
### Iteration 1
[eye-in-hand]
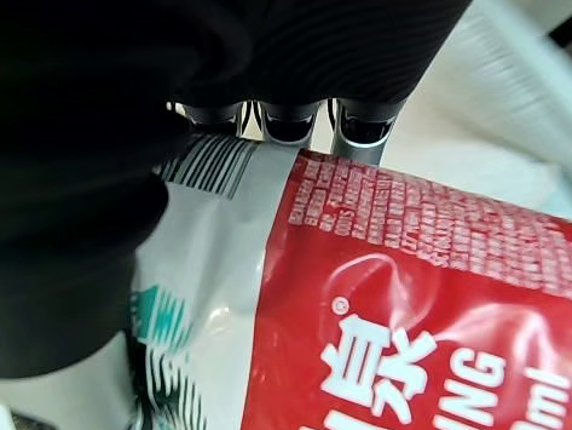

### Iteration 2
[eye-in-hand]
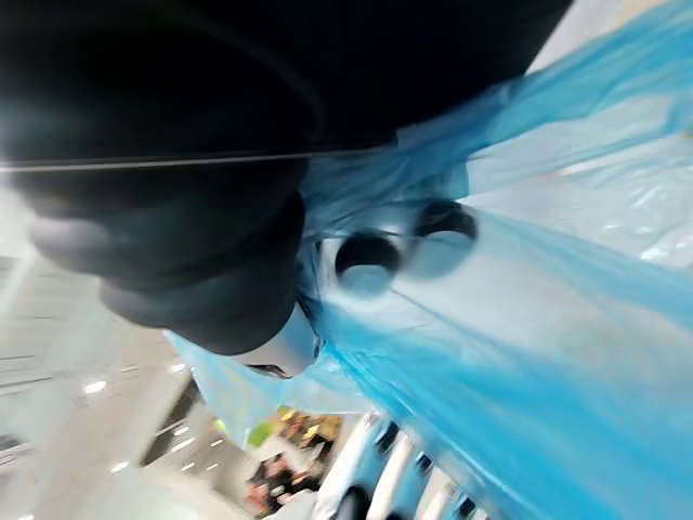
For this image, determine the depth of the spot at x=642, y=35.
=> 8.4 centimeters
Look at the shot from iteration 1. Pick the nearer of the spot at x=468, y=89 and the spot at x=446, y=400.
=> The spot at x=446, y=400
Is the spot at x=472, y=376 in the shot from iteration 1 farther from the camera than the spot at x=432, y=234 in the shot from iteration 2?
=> No
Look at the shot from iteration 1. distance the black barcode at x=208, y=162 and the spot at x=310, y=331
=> 4.5 centimeters
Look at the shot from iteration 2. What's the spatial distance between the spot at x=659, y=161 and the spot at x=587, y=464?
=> 9.3 centimeters
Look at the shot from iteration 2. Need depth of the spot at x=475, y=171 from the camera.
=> 9.2 centimeters
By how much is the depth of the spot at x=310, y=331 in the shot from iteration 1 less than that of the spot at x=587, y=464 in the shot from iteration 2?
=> 2.5 centimeters
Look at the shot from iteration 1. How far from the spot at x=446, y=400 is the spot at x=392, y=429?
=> 1.1 centimeters
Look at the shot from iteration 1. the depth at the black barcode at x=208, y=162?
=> 8.6 centimeters
